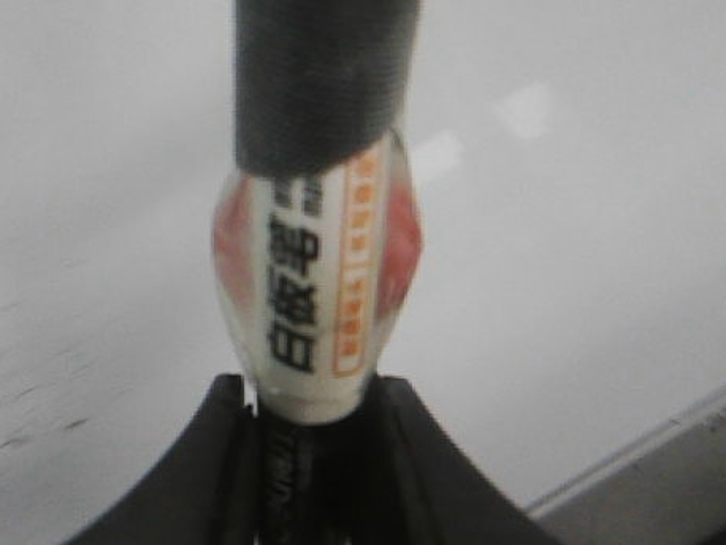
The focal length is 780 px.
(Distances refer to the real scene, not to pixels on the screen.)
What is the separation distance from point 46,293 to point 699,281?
270 mm

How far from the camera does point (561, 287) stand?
316 millimetres

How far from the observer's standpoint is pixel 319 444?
0.106 metres

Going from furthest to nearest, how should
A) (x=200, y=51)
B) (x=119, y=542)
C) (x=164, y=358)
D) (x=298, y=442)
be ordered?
(x=164, y=358)
(x=200, y=51)
(x=298, y=442)
(x=119, y=542)

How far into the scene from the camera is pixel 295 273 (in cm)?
9.0

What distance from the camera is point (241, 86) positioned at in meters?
0.082

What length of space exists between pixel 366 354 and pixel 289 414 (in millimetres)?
14

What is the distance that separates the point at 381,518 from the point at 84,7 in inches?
5.74

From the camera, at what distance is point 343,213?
3.38 inches

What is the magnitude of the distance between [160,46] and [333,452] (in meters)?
0.131

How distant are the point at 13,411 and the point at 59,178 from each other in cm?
8.5

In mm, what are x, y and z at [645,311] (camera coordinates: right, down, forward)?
(122, 17, 348)

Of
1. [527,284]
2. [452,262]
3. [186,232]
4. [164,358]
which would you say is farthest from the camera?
[527,284]

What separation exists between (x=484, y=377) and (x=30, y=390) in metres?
0.179

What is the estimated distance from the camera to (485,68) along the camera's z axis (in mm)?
242

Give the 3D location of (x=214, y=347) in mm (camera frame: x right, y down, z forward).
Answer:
(-51, 26, 264)

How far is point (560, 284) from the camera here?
31.5 centimetres

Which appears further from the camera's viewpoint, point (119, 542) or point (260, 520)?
point (260, 520)

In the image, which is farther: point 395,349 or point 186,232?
point 395,349

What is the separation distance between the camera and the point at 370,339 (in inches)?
3.89

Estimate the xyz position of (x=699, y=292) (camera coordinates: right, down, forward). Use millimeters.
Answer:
(148, 9, 355)

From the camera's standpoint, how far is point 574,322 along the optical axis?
33.2 centimetres
